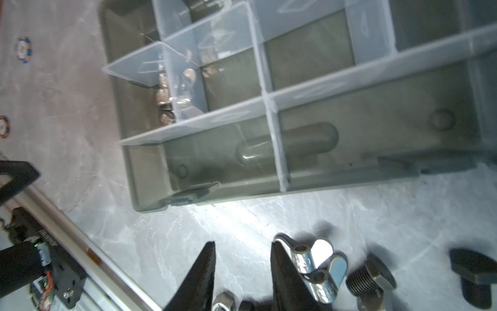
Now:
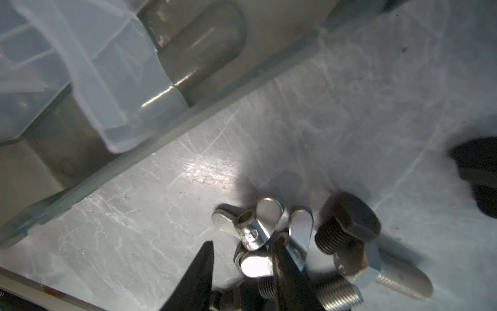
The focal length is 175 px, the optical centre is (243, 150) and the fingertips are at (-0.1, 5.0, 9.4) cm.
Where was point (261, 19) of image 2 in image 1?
[347, 140]
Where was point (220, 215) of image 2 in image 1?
[280, 241]
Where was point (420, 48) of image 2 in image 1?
[434, 186]
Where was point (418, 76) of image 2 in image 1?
[432, 200]
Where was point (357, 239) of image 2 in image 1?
[378, 289]
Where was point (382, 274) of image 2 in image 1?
out of view
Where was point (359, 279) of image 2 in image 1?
out of view
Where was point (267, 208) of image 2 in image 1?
[320, 247]
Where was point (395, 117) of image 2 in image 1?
[415, 218]
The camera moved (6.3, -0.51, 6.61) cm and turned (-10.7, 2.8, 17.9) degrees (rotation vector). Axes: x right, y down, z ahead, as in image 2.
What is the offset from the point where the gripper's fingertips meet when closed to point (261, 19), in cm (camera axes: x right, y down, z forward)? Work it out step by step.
In image 1: (347, 140)
Lens distortion: small
With the camera's turn undone = (347, 140) rotated by (10.7, -2.8, -17.9) degrees = (327, 76)
Disparity in x = 327 − 261 = 66 px
Pixels from centre = 327 − 243 = 84 px
Depth = (focal length × move right − pixels from centre × move ahead) ÷ disparity = (175 × 6.3 − 84 × 6.61) ÷ 66 = (1102.5 − 555.24) ÷ 66 = 547.26 ÷ 66 = 8.3 cm
Right of the camera ≈ 0.9 cm
Down from the camera ≈ -5.8 cm
From the fingertips = (right, down, depth) − fingertips = (0.9, -5.8, 8.3) − (-0.1, 5.0, 9.4) = (1.0, -10.8, -1.1) cm
Would closing now pinch that exact spot? no
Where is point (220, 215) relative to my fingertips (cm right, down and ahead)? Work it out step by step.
In image 1: (280, 241)
Lens distortion: small
With the camera's turn undone = (280, 241) rotated by (10.7, -2.8, -17.9) degrees = (288, 190)
Disparity in x = 288 − 220 = 68 px
Pixels from centre = 288 − 243 = 45 px
Depth = (focal length × move right − pixels from centre × move ahead) ÷ disparity = (175 × 6.3 − 45 × 6.61) ÷ 68 = (1102.5 − 297.45) ÷ 68 = 805.05 ÷ 68 = 11.8 cm
Right of the camera ≈ -1.5 cm
Down from the camera ≈ 4.1 cm
From the fingertips = (right, down, depth) − fingertips = (-1.5, 4.1, 11.8) − (-0.1, 5.0, 9.4) = (-1.4, -0.9, 2.4) cm
Would closing now pinch that exact spot? no
